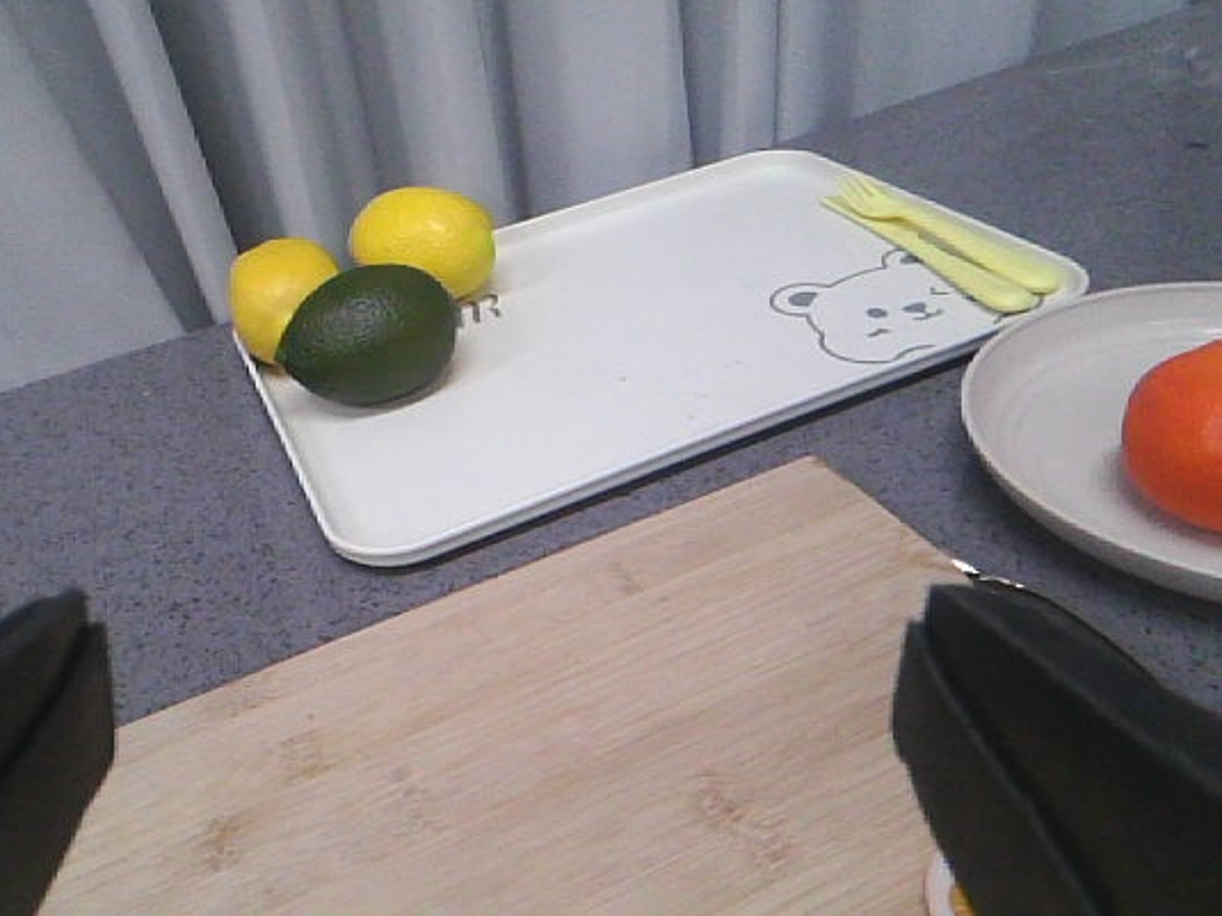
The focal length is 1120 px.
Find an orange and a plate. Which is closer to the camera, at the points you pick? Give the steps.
Orange: at (1175, 419), depth ≈ 37.1 cm
Plate: at (1042, 394), depth ≈ 46.4 cm
Comparison: 37.1 < 46.4
Answer: orange
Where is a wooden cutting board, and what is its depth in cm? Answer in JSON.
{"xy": [601, 773], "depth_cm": 32.9}
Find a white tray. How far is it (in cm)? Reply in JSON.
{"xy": [684, 314], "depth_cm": 57.4}
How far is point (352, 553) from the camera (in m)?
0.436
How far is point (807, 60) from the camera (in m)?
0.764
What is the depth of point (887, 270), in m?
0.582
